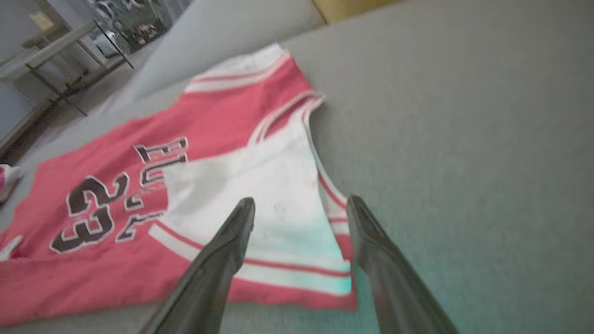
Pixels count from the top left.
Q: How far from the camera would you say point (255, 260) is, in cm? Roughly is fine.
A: About 15 cm from the camera.
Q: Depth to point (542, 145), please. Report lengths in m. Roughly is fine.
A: About 0.15 m.
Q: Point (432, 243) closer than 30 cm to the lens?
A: yes
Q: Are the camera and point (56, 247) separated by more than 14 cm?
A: yes
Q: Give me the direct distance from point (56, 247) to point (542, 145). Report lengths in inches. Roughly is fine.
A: Around 17 in, point to point.
